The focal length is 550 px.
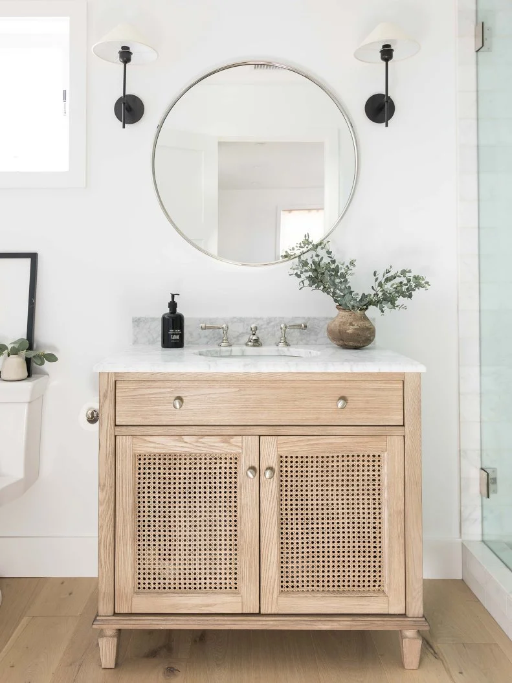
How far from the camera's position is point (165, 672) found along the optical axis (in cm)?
154

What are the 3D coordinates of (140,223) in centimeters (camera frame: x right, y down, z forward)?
(-44, -45, 209)

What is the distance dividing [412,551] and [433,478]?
2.13 ft

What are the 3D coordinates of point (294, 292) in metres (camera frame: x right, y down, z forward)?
(0.15, -0.19, 2.11)

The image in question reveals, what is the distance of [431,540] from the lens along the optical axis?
210 centimetres

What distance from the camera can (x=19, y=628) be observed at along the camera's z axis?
5.71 feet

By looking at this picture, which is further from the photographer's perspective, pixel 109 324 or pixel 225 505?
pixel 109 324

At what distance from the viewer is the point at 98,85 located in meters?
2.08

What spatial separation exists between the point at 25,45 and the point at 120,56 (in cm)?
53

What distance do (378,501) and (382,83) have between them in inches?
60.3

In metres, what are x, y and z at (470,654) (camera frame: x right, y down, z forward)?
(0.63, 0.92, 1.61)

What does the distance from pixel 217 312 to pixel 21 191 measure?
2.89 ft

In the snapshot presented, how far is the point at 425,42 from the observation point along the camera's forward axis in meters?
2.07

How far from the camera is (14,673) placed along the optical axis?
1517 millimetres

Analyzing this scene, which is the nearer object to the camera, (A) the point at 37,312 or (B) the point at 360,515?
(B) the point at 360,515

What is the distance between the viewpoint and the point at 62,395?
2111 millimetres

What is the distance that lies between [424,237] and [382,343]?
0.44 metres

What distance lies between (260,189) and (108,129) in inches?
24.4

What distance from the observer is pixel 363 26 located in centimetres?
206

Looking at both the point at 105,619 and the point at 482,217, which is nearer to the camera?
the point at 105,619

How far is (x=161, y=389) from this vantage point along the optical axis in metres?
1.54
